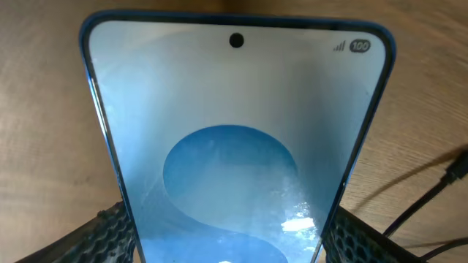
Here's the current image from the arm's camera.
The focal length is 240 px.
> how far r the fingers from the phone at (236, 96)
5.5cm.
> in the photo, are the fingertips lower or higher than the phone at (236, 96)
Lower.
